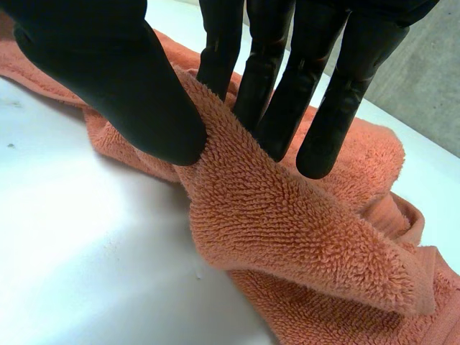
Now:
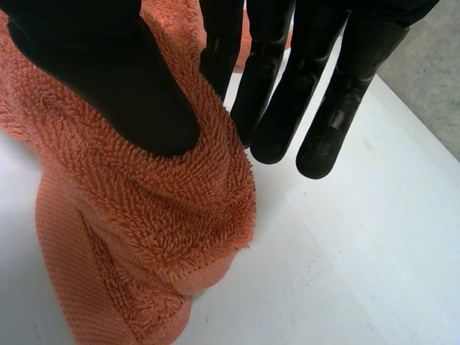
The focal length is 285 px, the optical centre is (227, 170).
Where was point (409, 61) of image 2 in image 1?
[422, 98]
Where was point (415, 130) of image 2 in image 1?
[449, 165]
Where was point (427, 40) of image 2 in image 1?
[434, 76]
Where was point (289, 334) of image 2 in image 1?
out of view
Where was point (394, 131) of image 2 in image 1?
[428, 172]
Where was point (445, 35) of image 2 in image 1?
[452, 69]
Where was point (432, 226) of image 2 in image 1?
out of view
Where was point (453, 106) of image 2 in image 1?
out of view
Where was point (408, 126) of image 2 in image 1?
[441, 162]
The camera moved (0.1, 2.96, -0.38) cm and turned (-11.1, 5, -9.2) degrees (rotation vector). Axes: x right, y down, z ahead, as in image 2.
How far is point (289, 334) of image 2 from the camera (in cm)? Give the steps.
Match in image 1: out of view, so can't triangulate
Depth: about 28.2 cm
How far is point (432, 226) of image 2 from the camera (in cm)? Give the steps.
Match in image 1: out of view, so can't triangulate
Depth: about 43.4 cm
